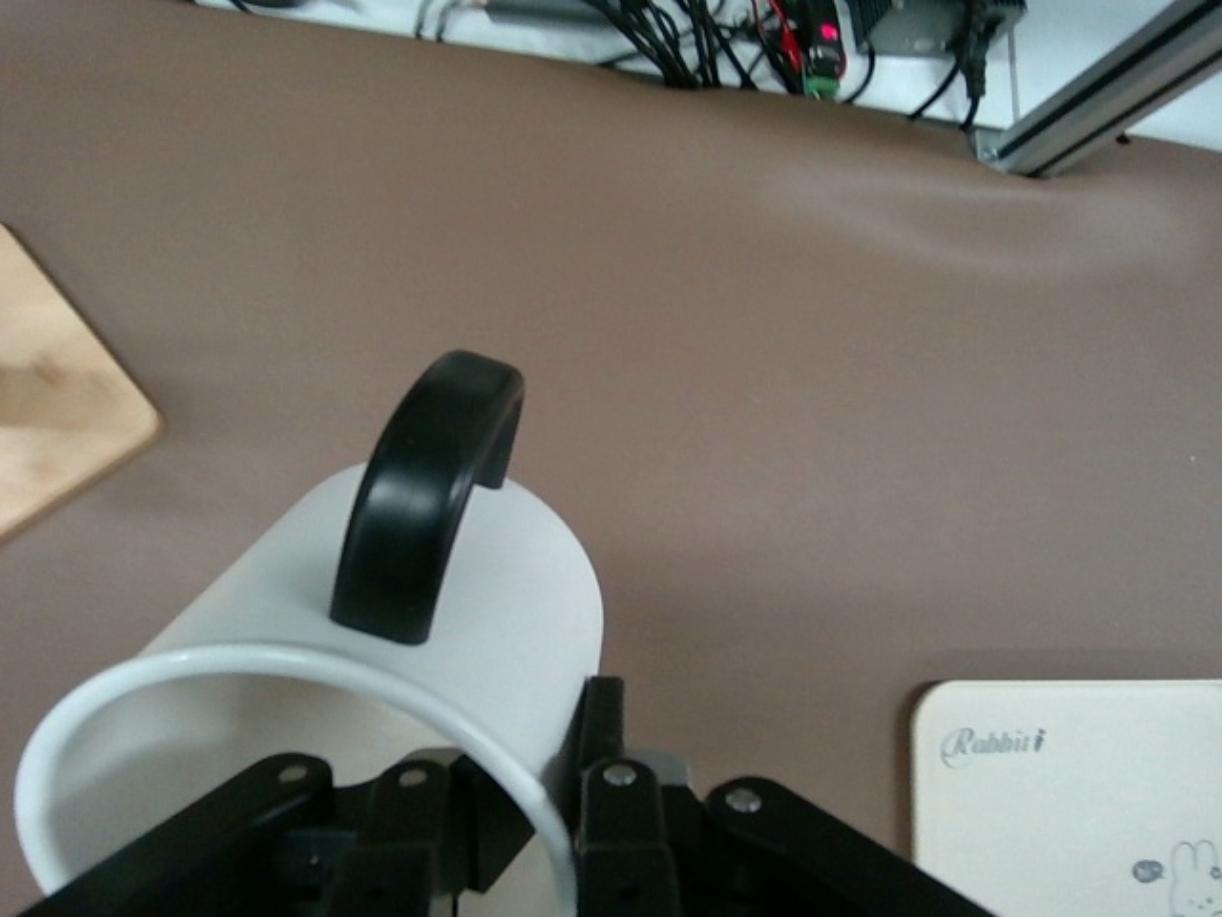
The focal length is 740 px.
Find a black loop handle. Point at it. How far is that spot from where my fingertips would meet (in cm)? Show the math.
Where the fingertips would meet: at (570, 746), depth: about 16.4 cm
Black loop handle: at (424, 491), depth: about 10.9 cm
Forward = object depth - fingertip depth = 10.9 - 16.4 = -5.5 cm
Right of the fingertips: about -1.8 cm
Down from the fingertips: about -5.8 cm
Total distance = sqrt(forward^2 + right^2 + down^2) = sqrt((-5.5)^2 + (-1.8)^2 + (-5.8)^2) = 8.2 cm
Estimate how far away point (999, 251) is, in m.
0.592
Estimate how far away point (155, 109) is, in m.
0.458
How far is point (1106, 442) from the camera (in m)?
0.594
